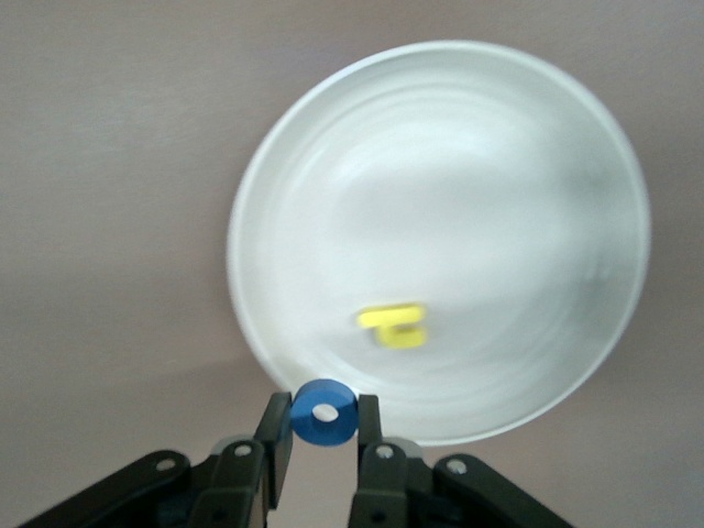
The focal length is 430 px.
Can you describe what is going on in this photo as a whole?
A black two-fingered gripper is holding a small ring-shaped object near the edge of a round white dish. A small yellow piece lies inside the dish, and everything is set on a plain, greyish-beige surface.

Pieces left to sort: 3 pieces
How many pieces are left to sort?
There are 3 pieces left to sort.

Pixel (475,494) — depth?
About 9.8 centimetres from the camera.

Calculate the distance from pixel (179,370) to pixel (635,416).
Around 27.4 centimetres.

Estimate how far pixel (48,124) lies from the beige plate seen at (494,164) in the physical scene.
approx 22.4 centimetres

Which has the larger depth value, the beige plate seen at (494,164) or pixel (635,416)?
Farther: pixel (635,416)

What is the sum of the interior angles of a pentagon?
The interior angles of a pentagon add up to 540 degrees.

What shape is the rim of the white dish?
The rim of the white dish is round.

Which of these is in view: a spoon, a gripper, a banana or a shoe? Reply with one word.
Gripper

